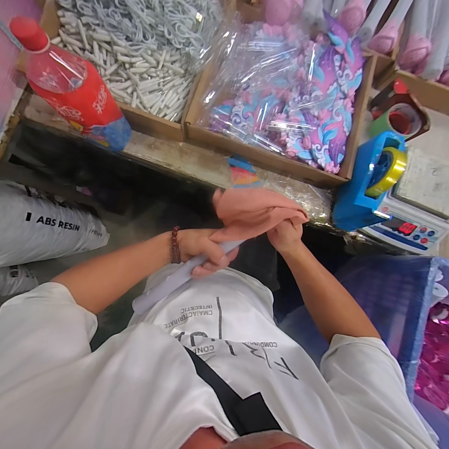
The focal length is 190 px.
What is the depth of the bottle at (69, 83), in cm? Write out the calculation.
Endpoints: (9, 27), (130, 136)
Actual span ≈ 27.2 cm
Apparent span = √((130 − 9)² + (136 − 27)²) = 163 px
Depth = focal length × actual span ÷ apparent span = 190 × 27.2 ÷ 163 = 31.7 cm
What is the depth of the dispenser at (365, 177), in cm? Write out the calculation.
Endpoints: (385, 131), (355, 230)
Actual span ≈ 21.8 cm
Apparent span = √((385 − 355)² + (230 − 131)²) = 103 px
Depth = focal length × actual span ÷ apparent span = 190 × 21.8 ÷ 103 = 40.2 cm
